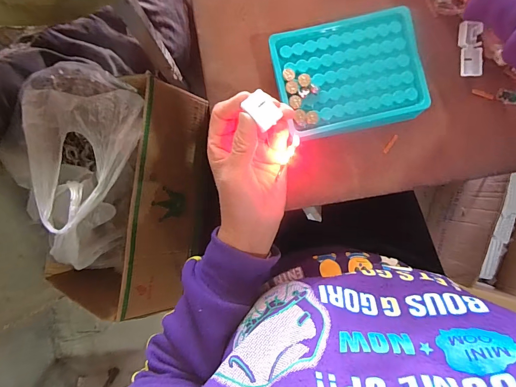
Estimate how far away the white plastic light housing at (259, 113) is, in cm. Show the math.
Edge pixels: (249, 94), (276, 124)
True size ~ 3.0 cm
Apparent size = sqrt((276 - 249)**2 + (124 - 94)**2) = 40 px
Focal length ~ 330 px
Depth = focal length * true size / apparent size = 330 * 3.0 / 40 = 24.8 cm
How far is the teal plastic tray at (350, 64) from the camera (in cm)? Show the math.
Edge pixels: (277, 91), (420, 59)
True size ~ 13.7 cm
Apparent size = sqrt((420 - 277)**2 + (91 - 59)**2) = 147 px
Depth = focal length * true size / apparent size = 330 * 13.7 / 147 = 30.8 cm
